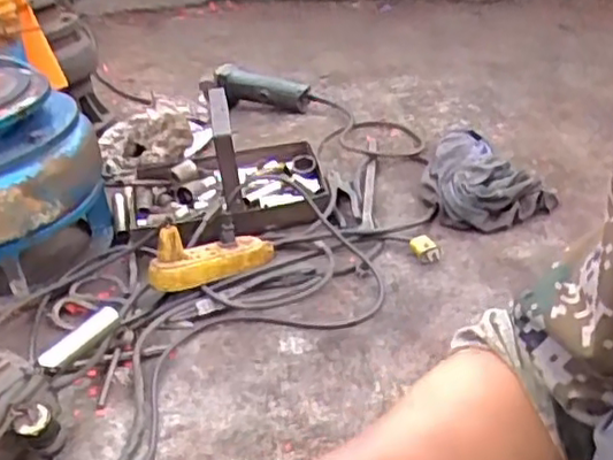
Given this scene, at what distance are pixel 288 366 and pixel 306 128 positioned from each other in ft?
2.063

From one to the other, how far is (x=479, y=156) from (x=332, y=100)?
423mm

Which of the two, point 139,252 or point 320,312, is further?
point 139,252

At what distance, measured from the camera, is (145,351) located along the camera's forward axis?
0.983 metres

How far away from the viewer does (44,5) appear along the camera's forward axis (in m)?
1.517

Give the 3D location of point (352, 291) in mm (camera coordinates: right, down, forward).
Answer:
(63, 84, 1017)

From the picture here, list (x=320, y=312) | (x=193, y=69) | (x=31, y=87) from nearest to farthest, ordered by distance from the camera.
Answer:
1. (x=320, y=312)
2. (x=31, y=87)
3. (x=193, y=69)

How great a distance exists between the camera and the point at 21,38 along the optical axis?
1348 millimetres

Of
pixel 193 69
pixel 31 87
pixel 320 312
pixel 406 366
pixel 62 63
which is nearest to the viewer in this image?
pixel 406 366

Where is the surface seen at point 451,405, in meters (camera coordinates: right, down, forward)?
(0.080, 0.097, 0.410)

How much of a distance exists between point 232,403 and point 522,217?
499mm

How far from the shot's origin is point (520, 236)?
1.065 meters

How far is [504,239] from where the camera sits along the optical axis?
1065 mm

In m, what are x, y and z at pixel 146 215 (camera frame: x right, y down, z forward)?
(-0.253, -0.023, 1.198)

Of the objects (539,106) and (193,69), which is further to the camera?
(193,69)

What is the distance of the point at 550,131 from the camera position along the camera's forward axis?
125.7 centimetres

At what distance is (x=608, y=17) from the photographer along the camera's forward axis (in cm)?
143.6

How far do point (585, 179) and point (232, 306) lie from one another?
1.869 ft

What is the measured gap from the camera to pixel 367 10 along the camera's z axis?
166.1cm

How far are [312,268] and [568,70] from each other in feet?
2.229

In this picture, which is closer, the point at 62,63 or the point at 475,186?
the point at 475,186

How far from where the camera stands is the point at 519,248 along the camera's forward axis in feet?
3.447

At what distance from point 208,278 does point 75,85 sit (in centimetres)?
67.6
